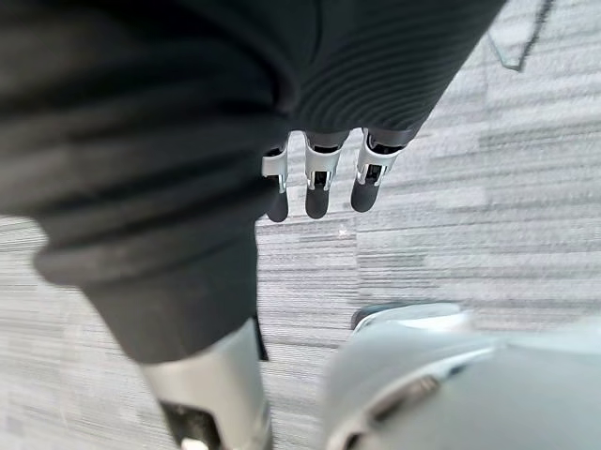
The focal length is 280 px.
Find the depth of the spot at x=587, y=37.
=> 447 mm
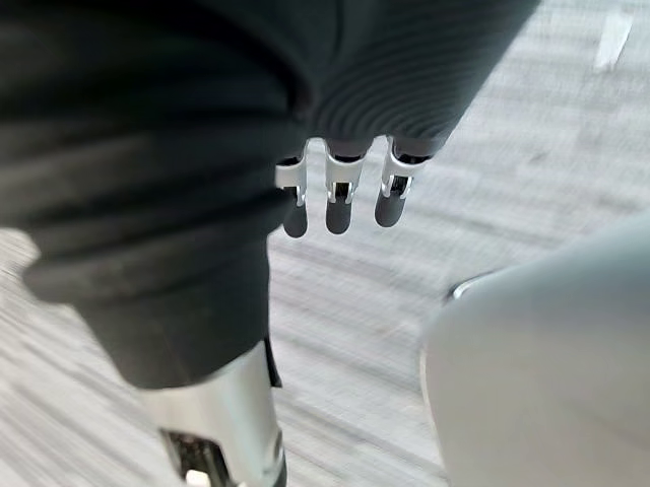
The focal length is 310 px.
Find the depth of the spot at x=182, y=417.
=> 61 mm
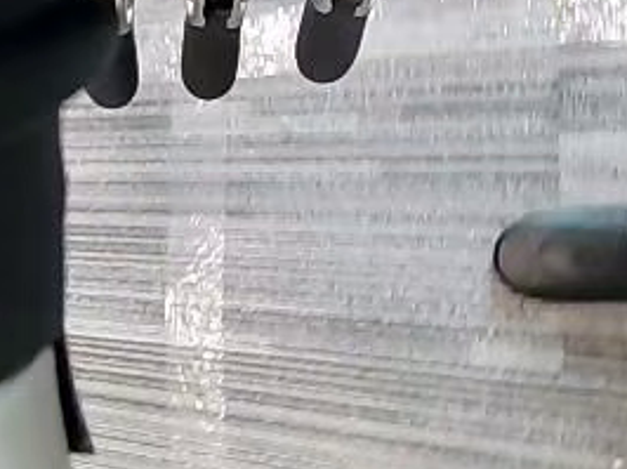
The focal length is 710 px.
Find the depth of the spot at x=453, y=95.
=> 575 mm
